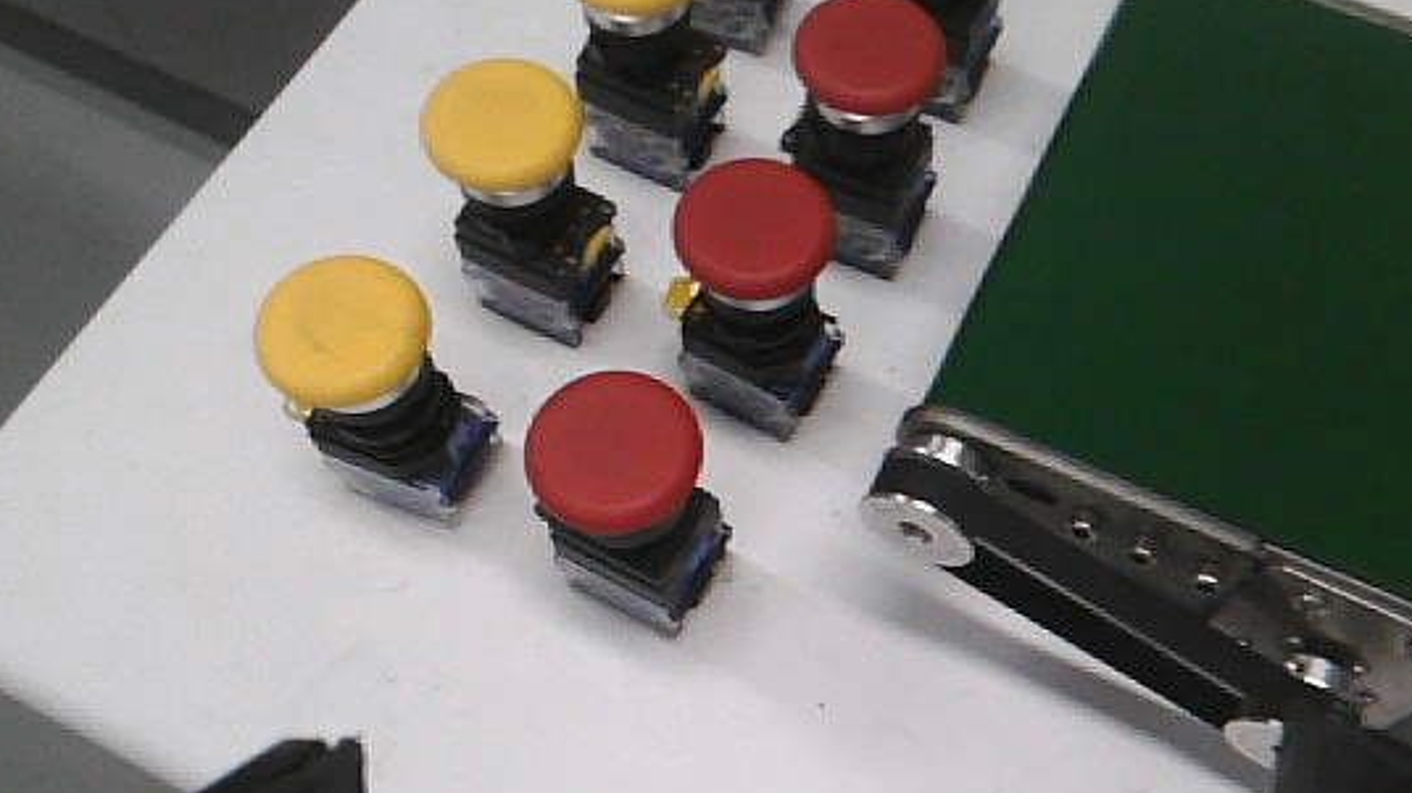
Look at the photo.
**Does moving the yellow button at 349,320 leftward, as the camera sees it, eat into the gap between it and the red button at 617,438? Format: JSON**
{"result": "no"}

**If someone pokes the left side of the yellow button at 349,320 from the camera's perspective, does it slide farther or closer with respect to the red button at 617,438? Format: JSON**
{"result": "closer"}

